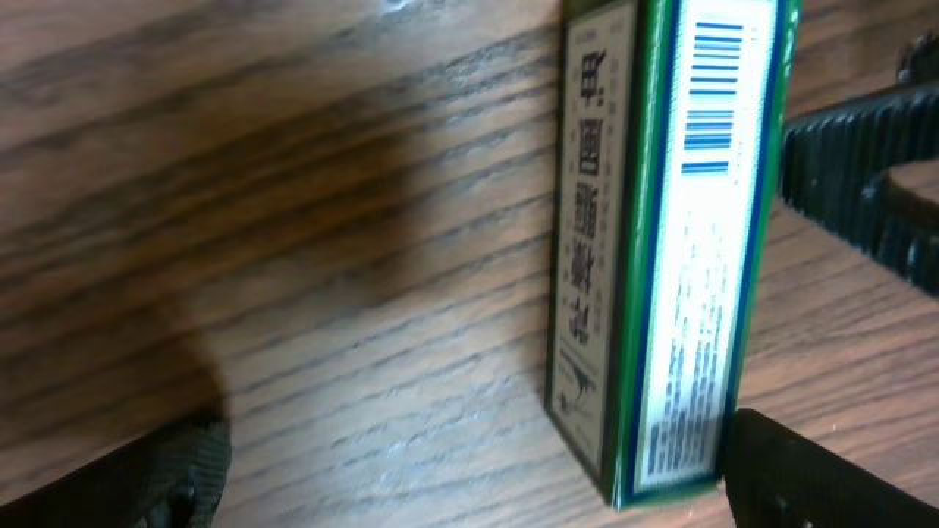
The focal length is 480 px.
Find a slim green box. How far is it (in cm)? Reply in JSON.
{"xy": [677, 63], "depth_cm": 6.9}
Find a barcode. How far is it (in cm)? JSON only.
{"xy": [719, 37], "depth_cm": 6.9}
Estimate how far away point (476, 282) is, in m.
0.104
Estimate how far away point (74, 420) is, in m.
0.092
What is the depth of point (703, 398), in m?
0.084
